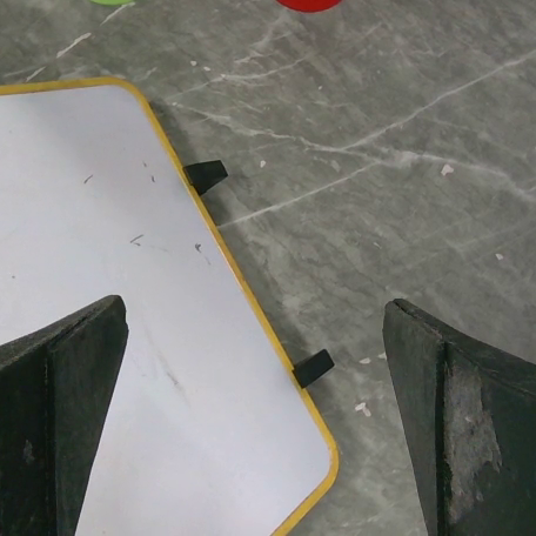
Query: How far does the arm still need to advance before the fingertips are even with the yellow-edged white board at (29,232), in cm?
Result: 7.8 centimeters
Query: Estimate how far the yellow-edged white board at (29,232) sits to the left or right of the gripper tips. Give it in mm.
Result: Left by 124 millimeters
